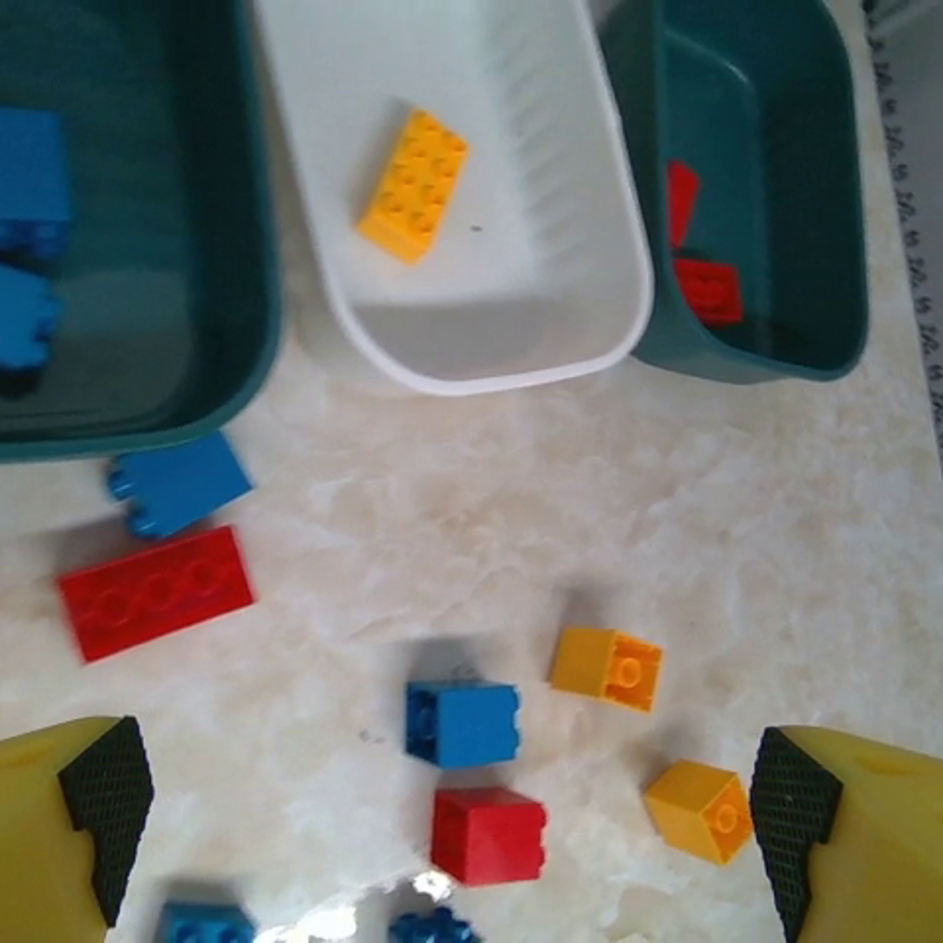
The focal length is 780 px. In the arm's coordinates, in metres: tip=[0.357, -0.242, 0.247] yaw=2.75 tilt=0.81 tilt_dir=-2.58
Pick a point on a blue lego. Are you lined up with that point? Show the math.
Blue lego: pixel (10, 148)
Going straight down, the gripper lands at: (127, 659)
Error right in the image ~ -0.057 m
Error up in the image ~ 0.171 m
Image right, in the arm's axes = (cos(yaw), sin(yaw)) = (cos(2.75), sin(2.75)) = (-0.924, 0.382)
Image up, in the arm's axes = (-sin(yaw), cos(yaw)) = (-0.382, -0.924)
Move = error right * image right + error up * image up = -0.057 * (-0.924, 0.382) + 0.171 * (-0.382, -0.924) = (-0.013, -0.180) m
New position = tip + move = (0.357, -0.242) + (-0.013, -0.180) = (0.344, -0.422) m
Length of the move = sqrt((-0.013)**2 + (-0.180)**2) = 0.180 m
Lined up (within 0.02 m)? 0.180 >= 0.02, so no
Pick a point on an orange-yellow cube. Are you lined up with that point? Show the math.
Orange-yellow cube: pixel (700, 810)
Going straight down, the gripper lands at: (127, 659)
Error right in the image ~ 0.253 m
Error up in the image ~ -0.074 m
Image right, in the arm's axes = (cos(yaw), sin(yaw)) = (cos(2.75), sin(2.75)) = (-0.924, 0.382)
Image up, in the arm's axes = (-sin(yaw), cos(yaw)) = (-0.382, -0.924)
Move = error right * image right + error up * image up = 0.253 * (-0.924, 0.382) + (-0.074) * (-0.382, -0.924) = (-0.206, 0.165) m
New position = tip + move = (0.357, -0.242) + (-0.206, 0.165) = (0.151, -0.077) m
Length of the move = sqrt((-0.206)**2 + 0.165**2) = 0.264 m
Lined up (within 0.02 m)? 0.264 >= 0.02, so no
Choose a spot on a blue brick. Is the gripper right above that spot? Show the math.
Blue brick: pixel (460, 721)
Going straight down, the gripper lands at: (127, 659)
Error right in the image ~ 0.125 m
Error up in the image ~ -0.026 m
Image right, in the arm's axes = (cos(yaw), sin(yaw)) = (cos(2.75), sin(2.75)) = (-0.924, 0.382)
Image up, in the arm's axes = (-sin(yaw), cos(yaw)) = (-0.382, -0.924)
Move = error right * image right + error up * image up = 0.125 * (-0.924, 0.382) + (-0.026) * (-0.382, -0.924) = (-0.106, 0.072) m
New position = tip + move = (0.357, -0.242) + (-0.106, 0.072) = (0.251, -0.170) m
Length of the move = sqrt((-0.106)**2 + 0.072**2) = 0.128 m
Lined up (within 0.02 m)? 0.128 >= 0.02, so no
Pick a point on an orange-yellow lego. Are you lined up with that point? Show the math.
Orange-yellow lego: pixel (407, 207)
Going straight down, the gripper lands at: (127, 659)
Error right in the image ~ 0.099 m
Error up in the image ~ 0.199 m
Image right, in the arm's axes = (cos(yaw), sin(yaw)) = (cos(2.75), sin(2.75)) = (-0.924, 0.382)
Image up, in the arm's axes = (-sin(yaw), cos(yaw)) = (-0.382, -0.924)
Move = error right * image right + error up * image up = 0.099 * (-0.924, 0.382) + 0.199 * (-0.382, -0.924) = (-0.167, -0.146) m
New position = tip + move = (0.357, -0.242) + (-0.167, -0.146) = (0.190, -0.388) m
Length of the move = sqrt((-0.167)**2 + (-0.146)**2) = 0.222 m
Lined up (within 0.02 m)? 0.222 >= 0.02, so no
